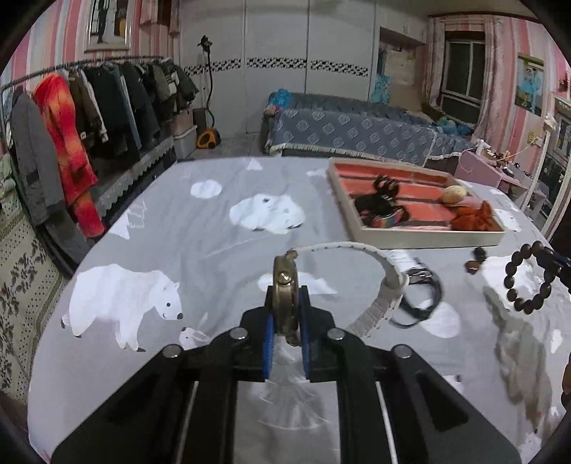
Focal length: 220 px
Query: What's the distance to the spot at pixel column 186, row 188 from the camera position? Use a full sentence.
Result: From the viewpoint of this photo, the spot at pixel column 186, row 188 is 0.37 m away.
Query: distance the spot at pixel column 462, row 333 and the spot at pixel column 216, row 126
Use a full sentence.
Result: The spot at pixel column 216, row 126 lies at a distance from the spot at pixel column 462, row 333 of about 3.62 m.
Query: Need depth of the spot at pixel column 216, row 126 from the camera. Use a full sentence.
Result: The scene depth at the spot at pixel column 216, row 126 is 3.02 m.
Query: Does the spot at pixel column 217, row 80 lie beyond 1 m of the camera? Return a boolean.
Result: true
Query: The spot at pixel column 328, row 135 and the spot at pixel column 462, row 333: which is further from the camera? Use a full sentence.
Result: Of the spot at pixel column 328, row 135 and the spot at pixel column 462, row 333, the camera is farther from the spot at pixel column 328, row 135.
Query: The spot at pixel column 304, row 55 is how far from the camera? Use a full sentence.
Result: The depth of the spot at pixel column 304, row 55 is 2.41 m.
